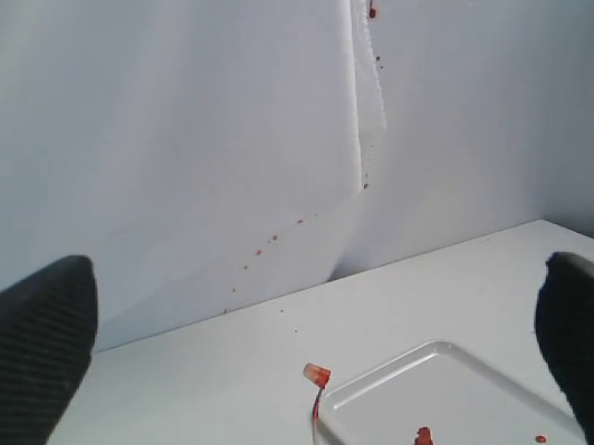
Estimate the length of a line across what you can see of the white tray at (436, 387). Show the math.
True size ≈ 21.3 cm
Edge pixels: (322, 400), (544, 400)
Size in the image = 544 - 322 = 222 px
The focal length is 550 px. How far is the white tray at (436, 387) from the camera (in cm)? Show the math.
Distance from the camera = focal length · true size / size in the image = 550 · 21.3 / 222 = 52.8 cm
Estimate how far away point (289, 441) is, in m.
0.504
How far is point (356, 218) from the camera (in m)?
0.733
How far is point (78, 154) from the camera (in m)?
0.537
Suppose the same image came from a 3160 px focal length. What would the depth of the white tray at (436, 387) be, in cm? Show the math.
Distance from the camera = focal length · true size / size in the image = 3160 · 21.3 / 222 = 303.2 cm
